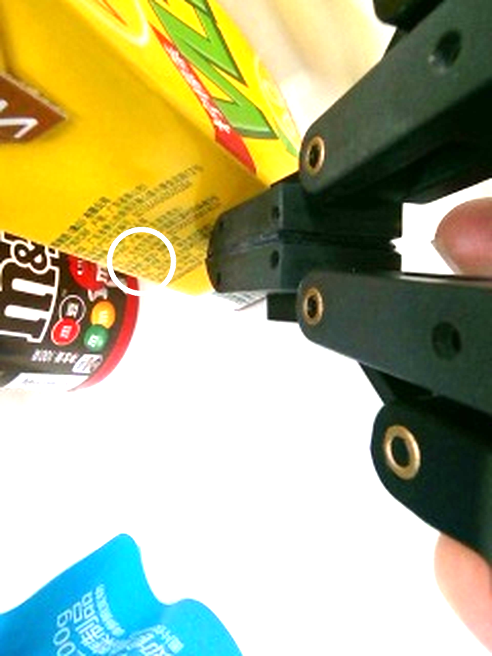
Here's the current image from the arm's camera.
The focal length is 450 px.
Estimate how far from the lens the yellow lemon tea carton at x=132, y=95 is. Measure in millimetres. 66
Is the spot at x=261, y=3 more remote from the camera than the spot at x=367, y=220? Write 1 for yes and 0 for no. 1
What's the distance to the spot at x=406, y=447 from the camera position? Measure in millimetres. 64
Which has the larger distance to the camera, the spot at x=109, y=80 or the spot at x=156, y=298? spot at x=156, y=298
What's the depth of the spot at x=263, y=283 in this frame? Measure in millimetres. 82
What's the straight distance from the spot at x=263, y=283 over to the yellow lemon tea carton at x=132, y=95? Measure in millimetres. 38
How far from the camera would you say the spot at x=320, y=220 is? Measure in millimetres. 76
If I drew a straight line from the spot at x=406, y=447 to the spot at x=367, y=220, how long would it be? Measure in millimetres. 39
